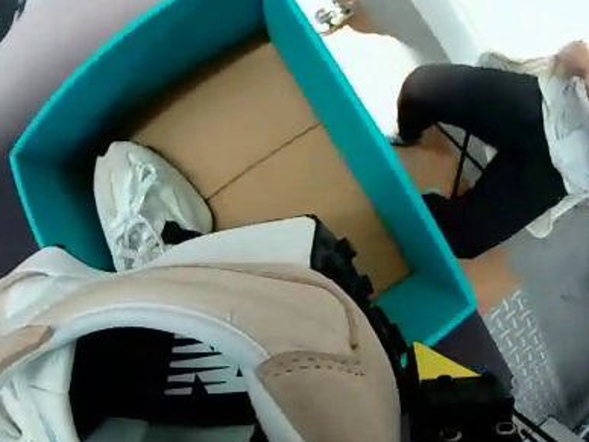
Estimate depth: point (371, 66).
It's roughly 3.5 feet from the lens.

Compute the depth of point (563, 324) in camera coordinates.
Approximately 4.1 feet.

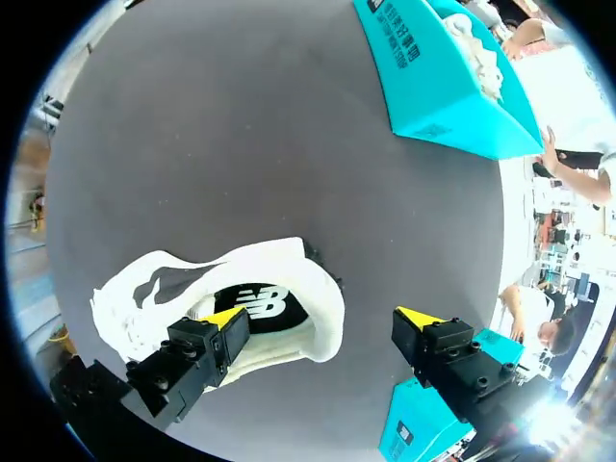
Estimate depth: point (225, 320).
It's roughly 0.3 feet from the lens.

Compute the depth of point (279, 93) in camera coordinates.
Approximately 0.6 feet.

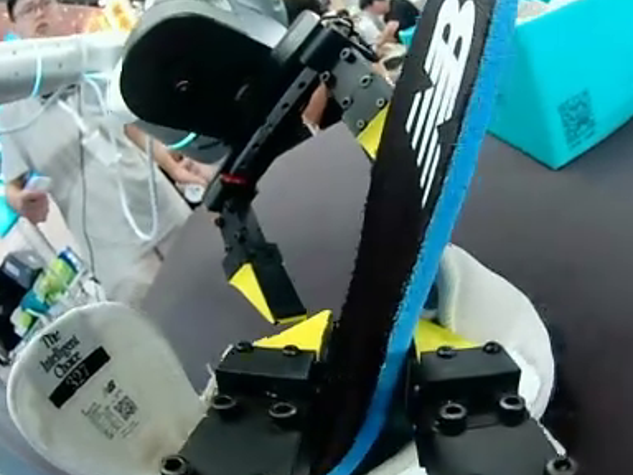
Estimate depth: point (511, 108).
It's roughly 0.9 feet from the lens.

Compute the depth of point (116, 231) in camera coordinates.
Approximately 2.9 feet.

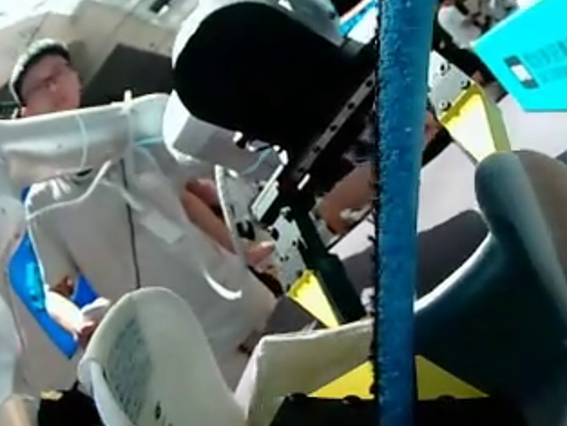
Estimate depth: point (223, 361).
It's roughly 3.0 feet from the lens.

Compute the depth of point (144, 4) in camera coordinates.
Approximately 16.5 feet.

